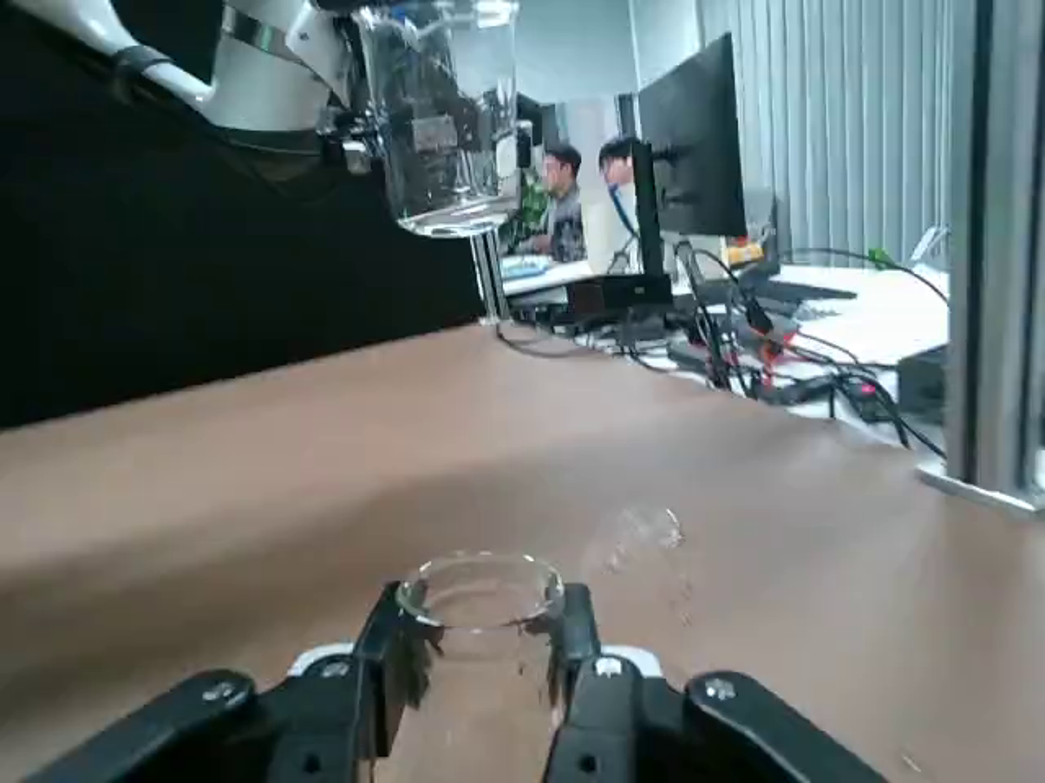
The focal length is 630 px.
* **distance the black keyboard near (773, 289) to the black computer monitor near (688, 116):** 36.0 cm
